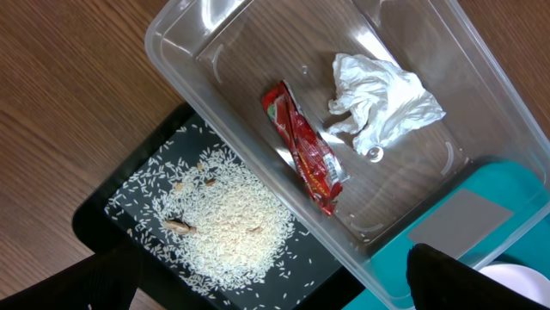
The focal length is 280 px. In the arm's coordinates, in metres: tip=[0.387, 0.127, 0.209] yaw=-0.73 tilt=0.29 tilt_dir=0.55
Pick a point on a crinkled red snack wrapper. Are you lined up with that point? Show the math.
Crinkled red snack wrapper: at (321, 172)
Going straight down, the gripper lands at: (262, 170)
Offset right in the image ≈ 0.063 m
Offset up in the image ≈ -0.019 m
Image right, in the arm's axes = (cos(yaw), sin(yaw)) = (cos(-0.73), sin(-0.73)) = (0.745, -0.667)
Image up, in the arm's axes = (-sin(yaw), cos(yaw)) = (0.667, 0.745)
Move = offset right × image right + offset up × image up = 0.063 × (0.745, -0.667) + (-0.019) × (0.667, 0.745) = (0.034, -0.056) m
Goal = tip + move = (0.387, 0.127) + (0.034, -0.056) = (0.421, 0.071) m
Distance to move = √(0.034² + (-0.056)²) = 0.066 m
Lined up (within 0.02 m)? 0.066 ≥ 0.02, so no
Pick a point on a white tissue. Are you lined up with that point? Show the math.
White tissue: at (387, 99)
Going straight down, the gripper lands at: (262, 170)
Offset right in the image ≈ 0.111 m
Offset up in the image ≈ 0.055 m
Image right, in the arm's axes = (cos(yaw), sin(yaw)) = (cos(-0.73), sin(-0.73)) = (0.745, -0.667)
Image up, in the arm's axes = (-sin(yaw), cos(yaw)) = (0.667, 0.745)
Move = offset right × image right + offset up × image up = 0.111 × (0.745, -0.667) + 0.055 × (0.667, 0.745) = (0.119, -0.033) m
Goal = tip + move = (0.387, 0.127) + (0.119, -0.033) = (0.506, 0.094) m
Distance to move = √(0.119² + (-0.033)²) = 0.123 m
Lined up (within 0.02 m)? 0.123 ≥ 0.02, so no
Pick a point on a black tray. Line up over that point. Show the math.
Black tray: at (104, 225)
Going straight down, the gripper lands at: (262, 170)
Offset right in the image ≈ -0.172 m
Offset up in the image ≈ -0.080 m
Image right, in the arm's axes = (cos(yaw), sin(yaw)) = (cos(-0.73), sin(-0.73)) = (0.745, -0.667)
Image up, in the arm's axes = (-sin(yaw), cos(yaw)) = (0.667, 0.745)
Move = offset right × image right + offset up × image up = -0.172 × (0.745, -0.667) + (-0.080) × (0.667, 0.745) = (-0.181, 0.055) m
Goal = tip + move = (0.387, 0.127) + (-0.181, 0.055) = (0.206, 0.182) m
Distance to move = √((-0.181)² + 0.055²) = 0.189 m
Lined up already (within 0.02 m)? 0.189 ≥ 0.02, so no
